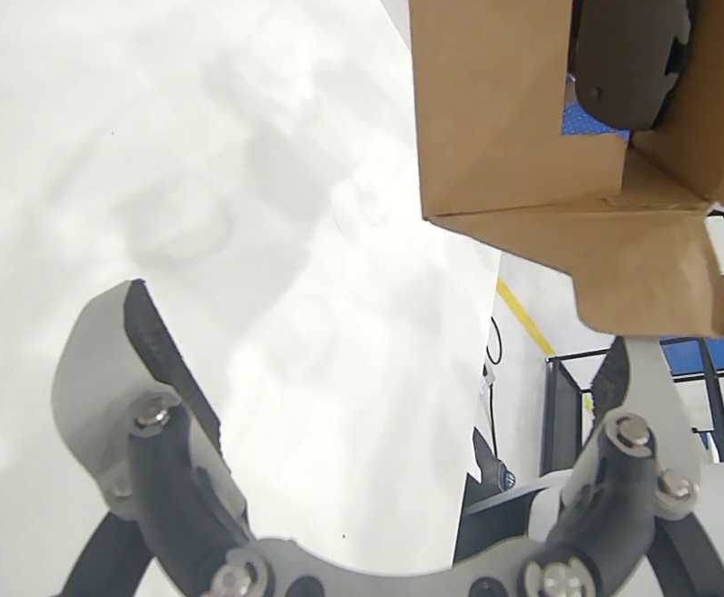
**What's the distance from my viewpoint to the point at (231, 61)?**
35.1cm

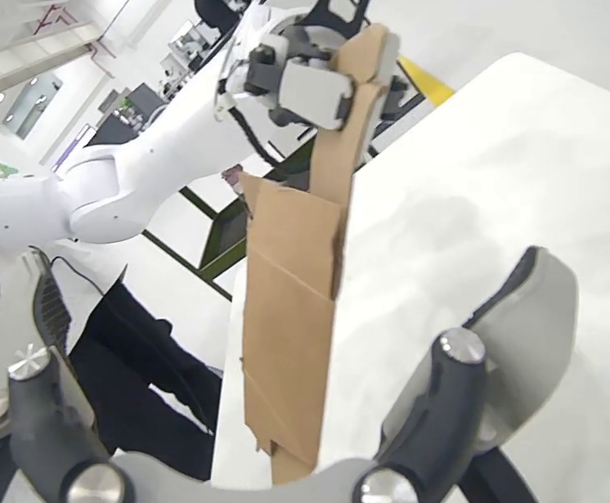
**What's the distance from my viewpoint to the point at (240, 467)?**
46.8cm

